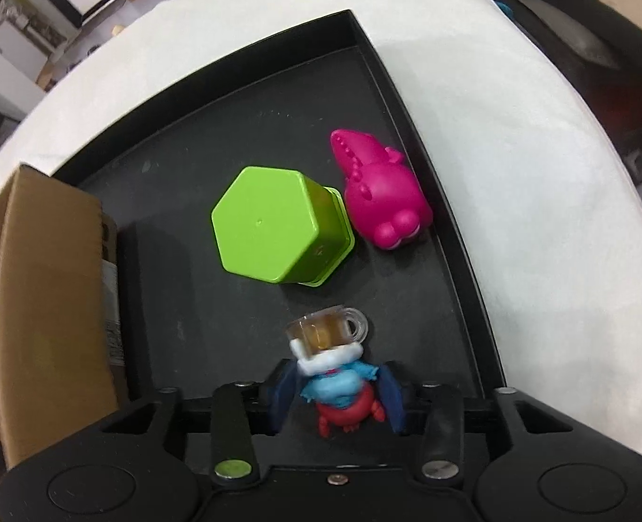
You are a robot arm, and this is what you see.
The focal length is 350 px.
**closest to cam between point (150,264) and point (405,513)?
[a] point (150,264) [b] point (405,513)**
b

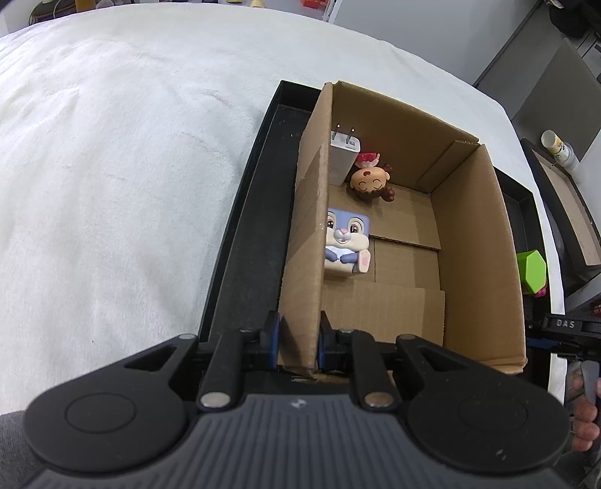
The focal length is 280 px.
**closest to cam between point (463,61) and point (360,345)?
[a] point (360,345) [b] point (463,61)**
a

